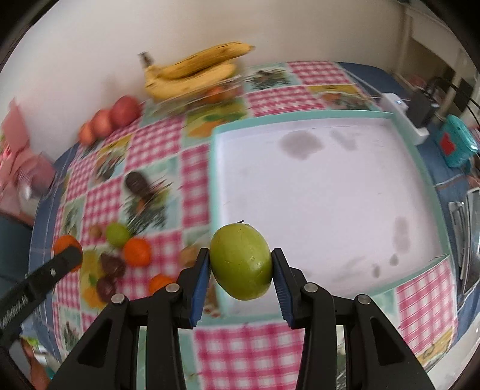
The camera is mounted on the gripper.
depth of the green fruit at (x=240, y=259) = 9.4 cm
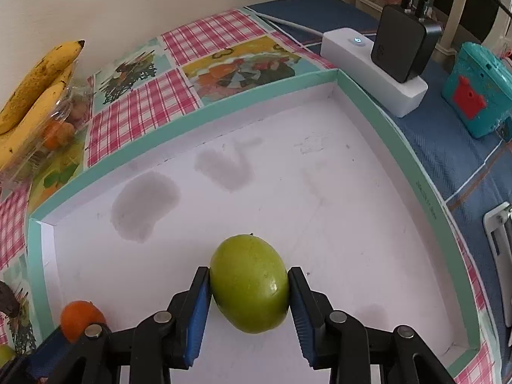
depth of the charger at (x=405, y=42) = 11.0 cm
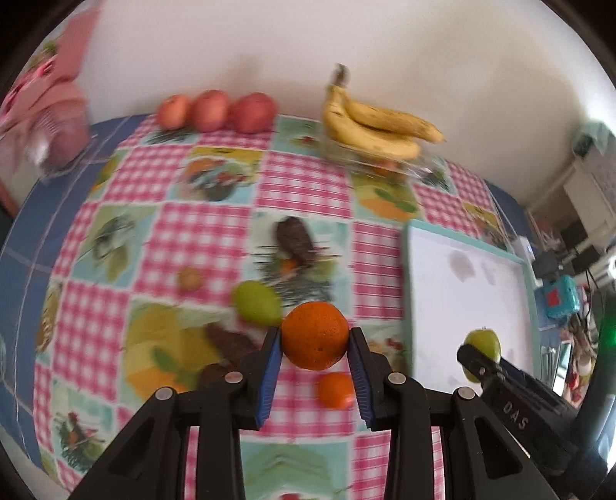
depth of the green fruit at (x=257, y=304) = 19.6 cm
